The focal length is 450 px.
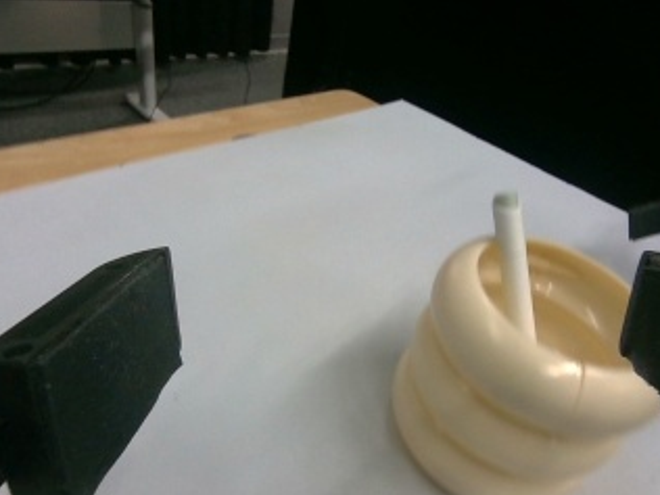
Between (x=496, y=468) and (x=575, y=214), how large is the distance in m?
0.356

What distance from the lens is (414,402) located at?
0.705 feet

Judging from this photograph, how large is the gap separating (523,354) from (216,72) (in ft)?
7.928

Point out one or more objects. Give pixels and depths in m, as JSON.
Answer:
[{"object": "white stick", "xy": [512, 266], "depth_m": 0.196}, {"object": "table", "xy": [312, 207], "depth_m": 0.383}]

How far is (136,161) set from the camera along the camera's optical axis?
42.7 cm

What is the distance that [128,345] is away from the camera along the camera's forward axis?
0.243 ft

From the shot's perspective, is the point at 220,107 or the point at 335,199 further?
the point at 220,107

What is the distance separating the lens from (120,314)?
0.237 ft

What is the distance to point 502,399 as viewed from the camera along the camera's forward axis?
6.54 inches

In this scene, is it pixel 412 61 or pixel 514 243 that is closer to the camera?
pixel 514 243

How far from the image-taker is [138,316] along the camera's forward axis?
0.252ft

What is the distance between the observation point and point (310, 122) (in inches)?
22.22

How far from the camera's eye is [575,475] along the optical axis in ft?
0.598

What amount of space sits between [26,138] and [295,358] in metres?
1.693

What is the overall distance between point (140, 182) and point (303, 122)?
0.249 metres

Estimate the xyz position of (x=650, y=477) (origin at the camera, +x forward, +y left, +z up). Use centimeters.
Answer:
(23.9, -17.8, -12.8)

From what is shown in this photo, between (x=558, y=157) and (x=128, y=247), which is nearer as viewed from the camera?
(x=128, y=247)

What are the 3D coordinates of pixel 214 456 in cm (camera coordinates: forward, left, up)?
(21.0, 5.3, -9.6)
